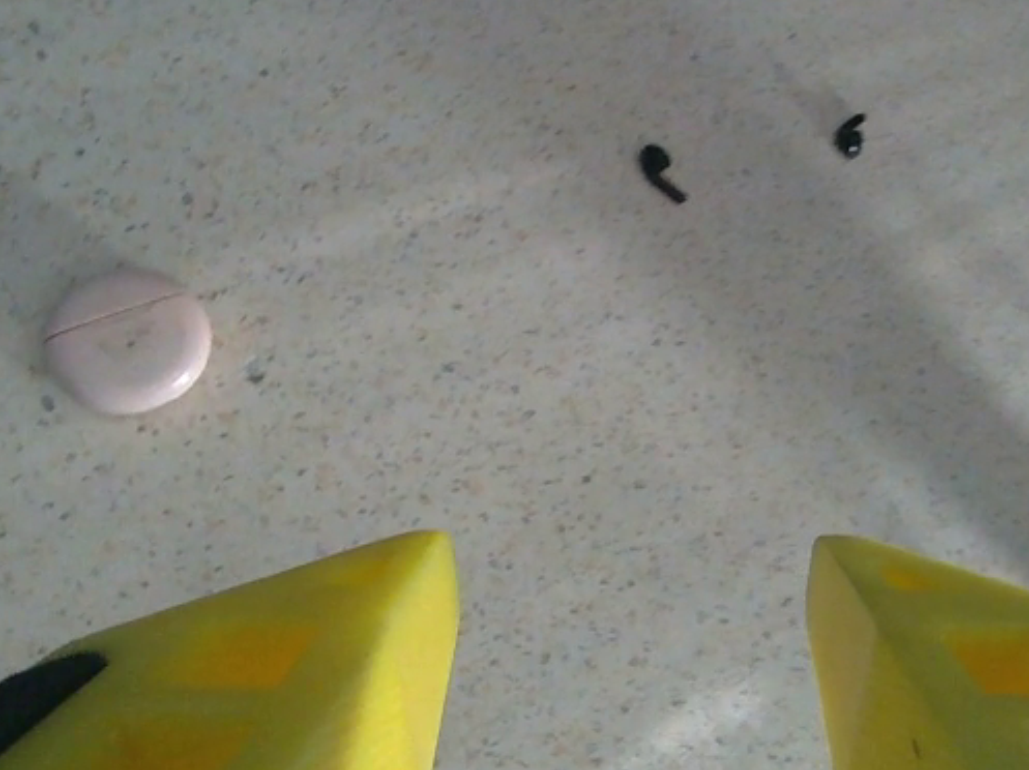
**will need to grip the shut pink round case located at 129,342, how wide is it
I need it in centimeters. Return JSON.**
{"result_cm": 4.9}

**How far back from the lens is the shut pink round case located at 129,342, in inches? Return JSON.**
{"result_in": 10.4}

